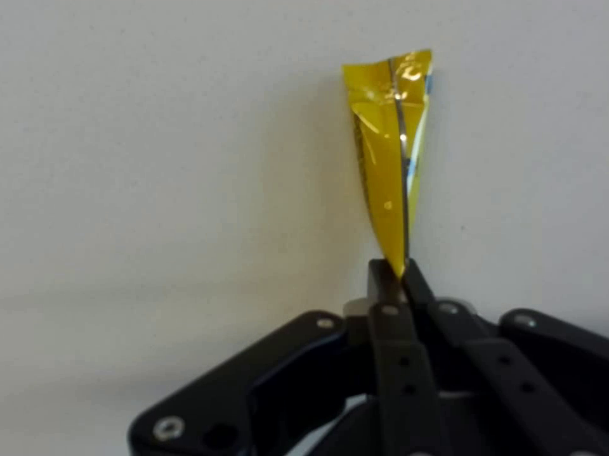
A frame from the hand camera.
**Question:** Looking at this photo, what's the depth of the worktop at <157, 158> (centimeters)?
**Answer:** Around 16.2 centimeters.

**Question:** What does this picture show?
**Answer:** A black gripper is at one end of a small, shiny yellow packet, with a plain pale surface behind it.

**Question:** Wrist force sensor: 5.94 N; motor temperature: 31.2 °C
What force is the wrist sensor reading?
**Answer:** The wrist force sensor reads 5.94 N.

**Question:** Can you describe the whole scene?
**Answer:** A black mechanical gripper with visible screws reaches in from the bottom of the view, its tips meeting at the narrow end of a shiny yellow wrapper. The wrapper has a dark line running along it and a bit of white and blue on one side. Behind it is a plain, pale grey surface with soft shadows.

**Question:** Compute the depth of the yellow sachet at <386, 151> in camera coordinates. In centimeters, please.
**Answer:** Around 14.6 centimeters.

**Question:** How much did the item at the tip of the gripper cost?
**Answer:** I can't tell its price from the photo.

